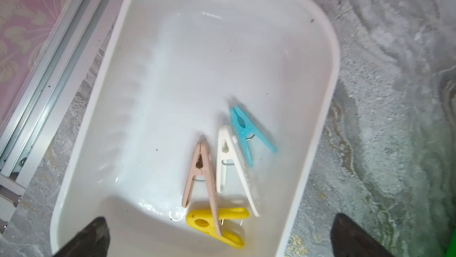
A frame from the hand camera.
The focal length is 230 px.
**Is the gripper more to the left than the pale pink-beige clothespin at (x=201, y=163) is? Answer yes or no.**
No.

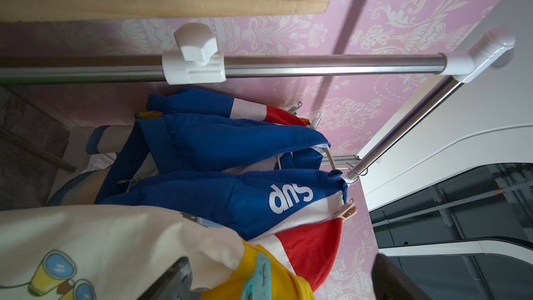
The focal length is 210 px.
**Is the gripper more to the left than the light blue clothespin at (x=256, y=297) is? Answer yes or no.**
No.

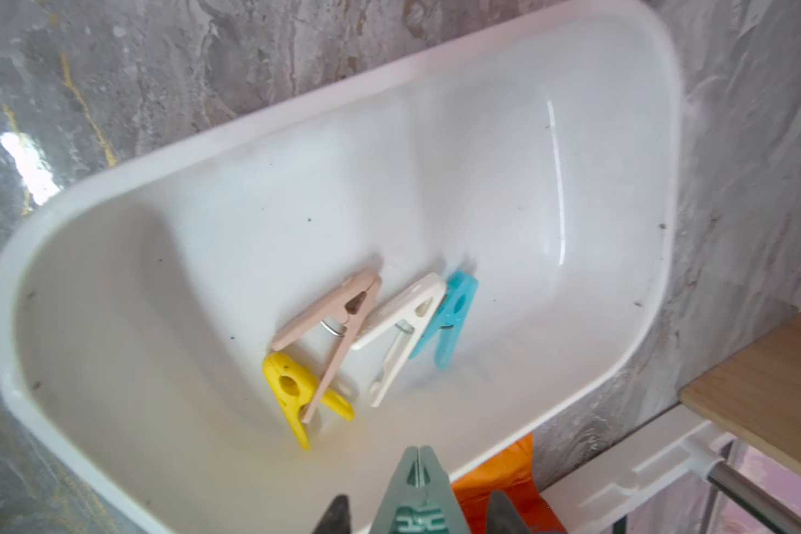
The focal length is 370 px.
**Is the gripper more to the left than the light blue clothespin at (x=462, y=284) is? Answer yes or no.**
Yes.

